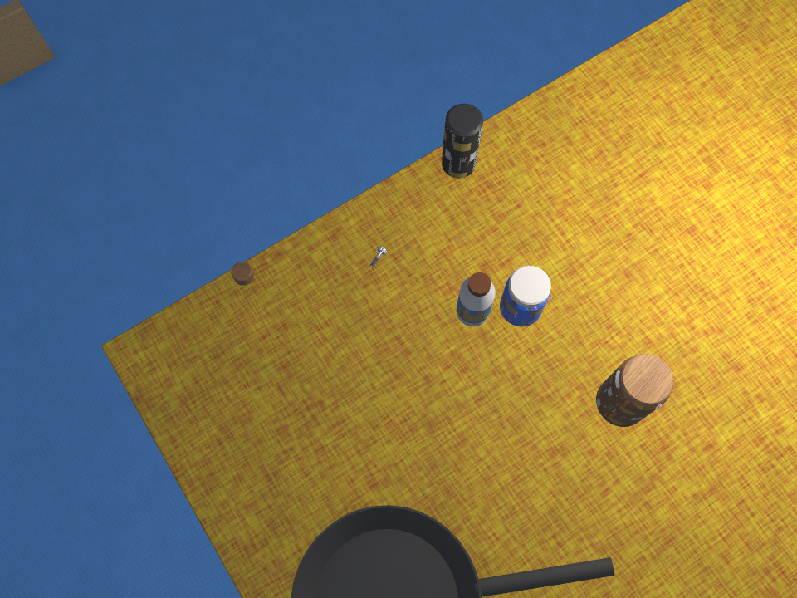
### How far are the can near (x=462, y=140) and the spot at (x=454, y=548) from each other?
Just about 553 mm.

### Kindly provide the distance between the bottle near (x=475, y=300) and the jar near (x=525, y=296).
roughly 67 mm

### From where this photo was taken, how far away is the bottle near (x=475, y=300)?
Estimated at 1138 mm.

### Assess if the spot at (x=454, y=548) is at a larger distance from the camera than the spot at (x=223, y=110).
No.

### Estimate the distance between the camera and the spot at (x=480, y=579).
Somewhere near 1077 mm.

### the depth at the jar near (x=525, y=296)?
1137 mm.

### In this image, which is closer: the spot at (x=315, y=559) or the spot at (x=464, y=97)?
It's the spot at (x=315, y=559).

